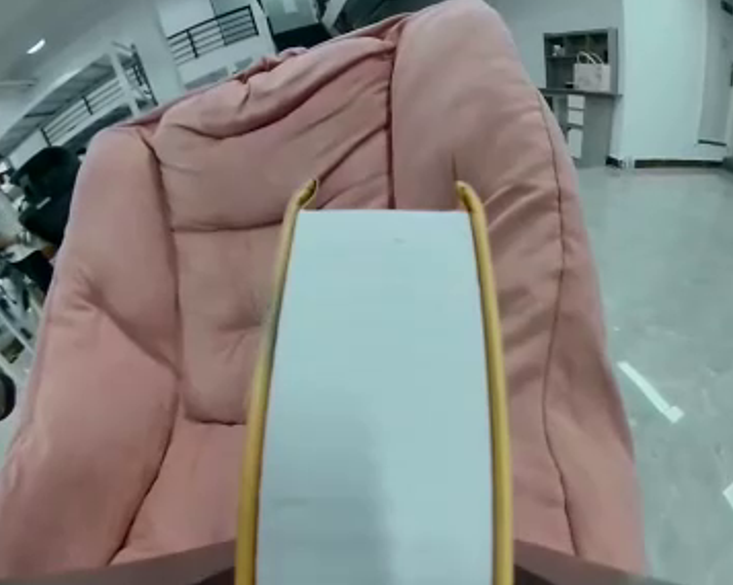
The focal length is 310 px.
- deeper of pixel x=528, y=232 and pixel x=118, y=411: Pixel x=118, y=411
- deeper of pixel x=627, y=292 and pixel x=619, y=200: Pixel x=619, y=200
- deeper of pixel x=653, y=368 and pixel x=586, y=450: Pixel x=653, y=368
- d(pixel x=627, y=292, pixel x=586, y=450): 139.4 centimetres
